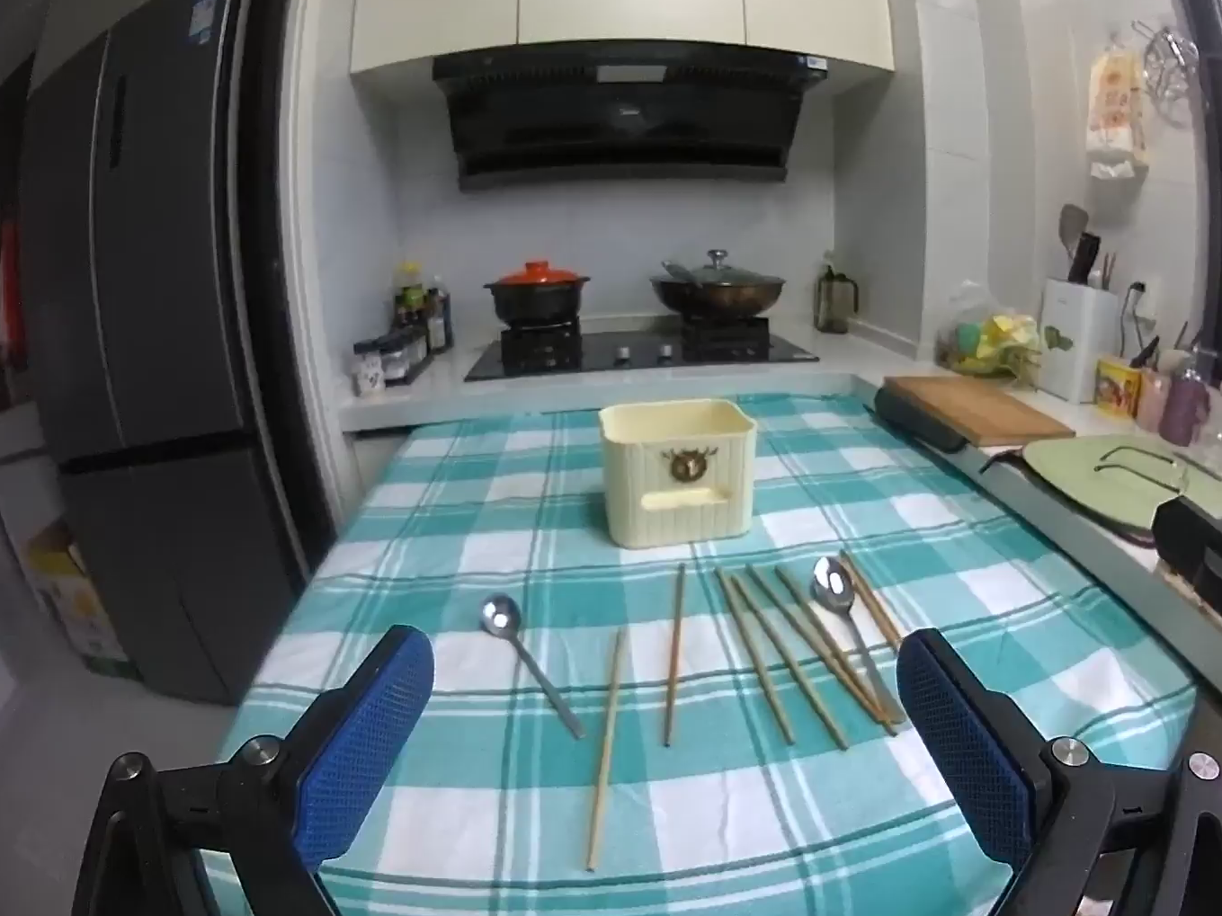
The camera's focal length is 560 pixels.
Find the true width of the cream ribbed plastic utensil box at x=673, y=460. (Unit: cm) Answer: 15.3cm
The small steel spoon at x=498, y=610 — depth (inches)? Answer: 18.2in
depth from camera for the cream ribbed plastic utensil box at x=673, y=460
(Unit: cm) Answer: 55.2cm
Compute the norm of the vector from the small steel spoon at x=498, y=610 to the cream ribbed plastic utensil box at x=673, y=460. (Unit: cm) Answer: 22.3cm
